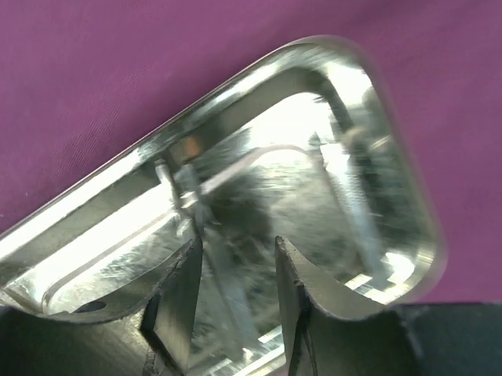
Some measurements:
The side offset from the fingertips to the cloth at x=96, y=70 works out to 0.057 m to the left.
The range from the camera to the cloth at x=96, y=70 is 0.125 m.
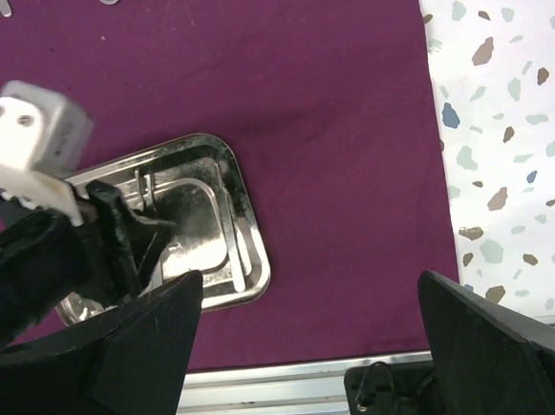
The range from the camera to the cloth at x=312, y=86 is 0.317 m.
